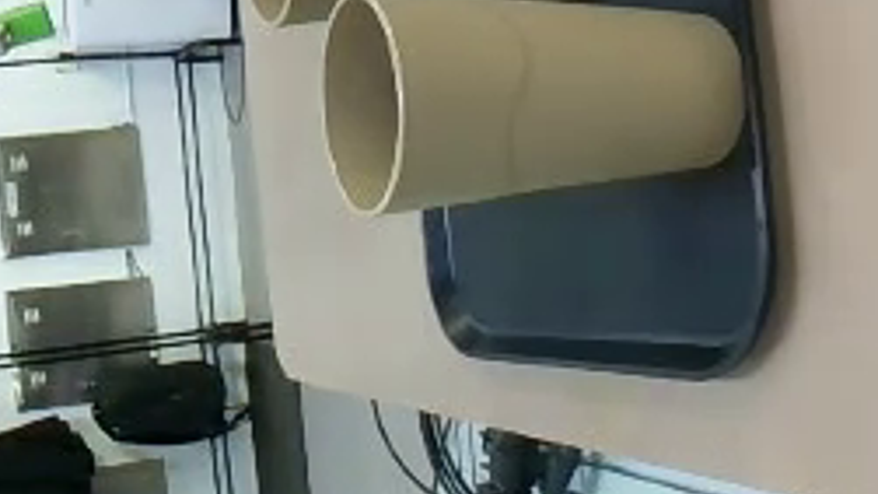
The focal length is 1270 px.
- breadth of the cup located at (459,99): 7 cm.
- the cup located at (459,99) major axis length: 17 cm.
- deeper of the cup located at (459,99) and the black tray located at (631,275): The black tray.
